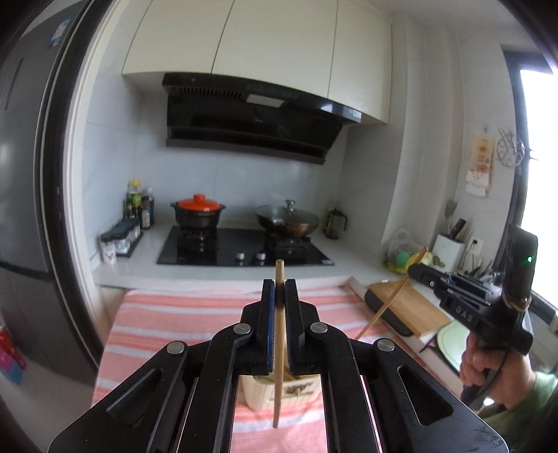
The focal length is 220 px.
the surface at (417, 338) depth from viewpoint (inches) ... 19.7
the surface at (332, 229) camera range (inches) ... 52.3
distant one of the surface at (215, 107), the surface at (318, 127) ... surface at (318, 127)
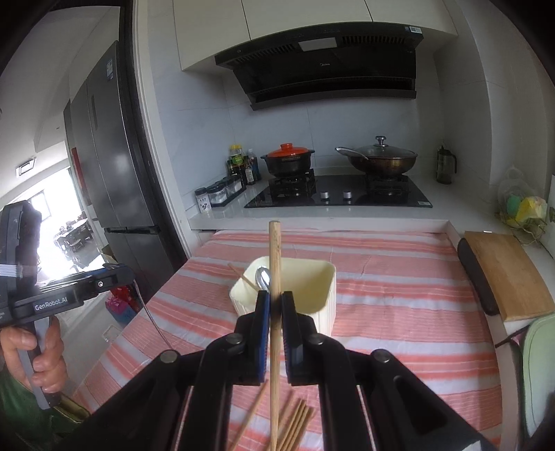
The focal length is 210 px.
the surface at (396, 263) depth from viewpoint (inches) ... 19.6
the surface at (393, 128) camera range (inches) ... 35.2
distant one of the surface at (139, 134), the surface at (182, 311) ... surface at (139, 134)
